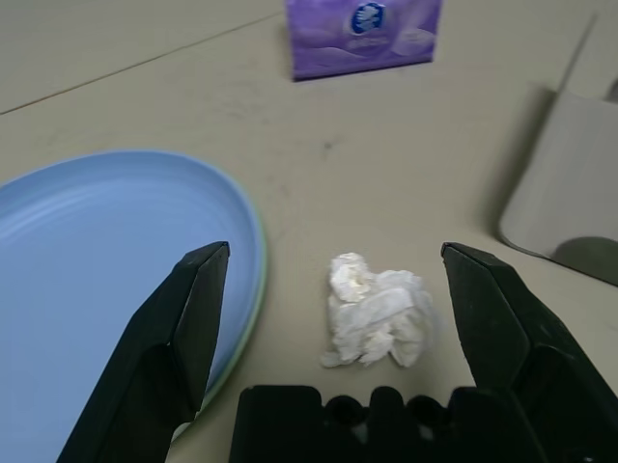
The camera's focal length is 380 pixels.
### Tell me: the plates near 97,252 or the crumpled white tissue near 376,311, which is nearer the camera?
The crumpled white tissue

### Determine whether the spot at pixel 191,206 is positioned at a distance of less than 4 inches from the camera. Write 1 for yes and 0 for no.
0

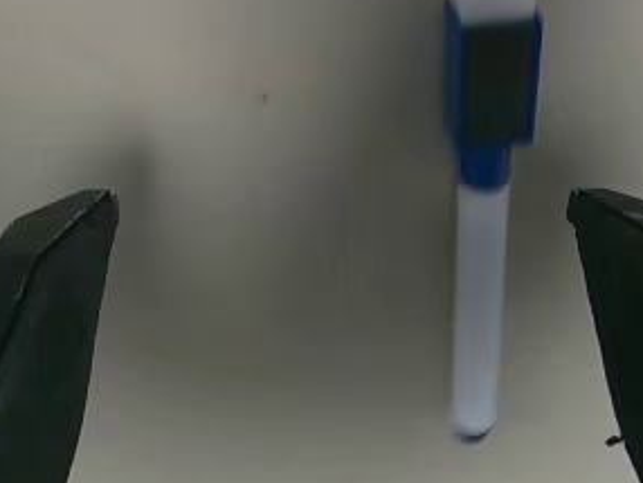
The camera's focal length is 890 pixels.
### Tell me: the spot at pixel 372,266 or the spot at pixel 64,140, which is nearer the camera?
The spot at pixel 64,140

### Determine whether the spot at pixel 302,367 is positioned at a distance of less than 9.2 inches from the camera. Write 1 for yes and 0 for no.
1

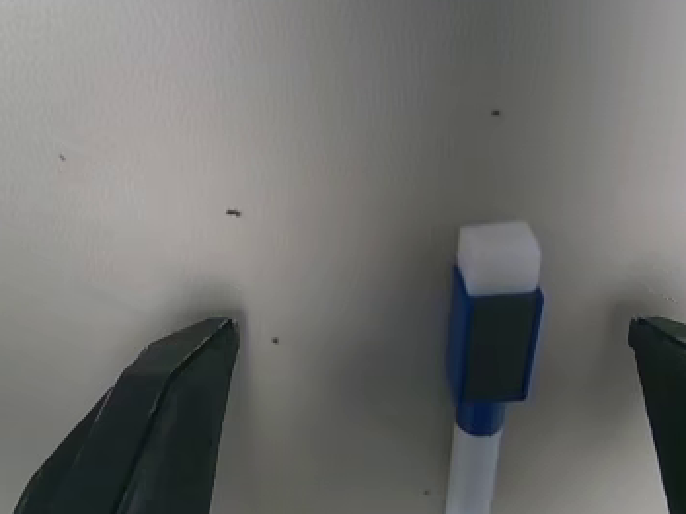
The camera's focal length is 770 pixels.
### Tell me: the spot at pixel 554,69 or the white pen near 480,456, which is nearer the camera?
The spot at pixel 554,69

### Determine whether the spot at pixel 531,133 is positioned at a distance of less than 3 inches from the camera. Write 1 for yes and 0 for no.
0

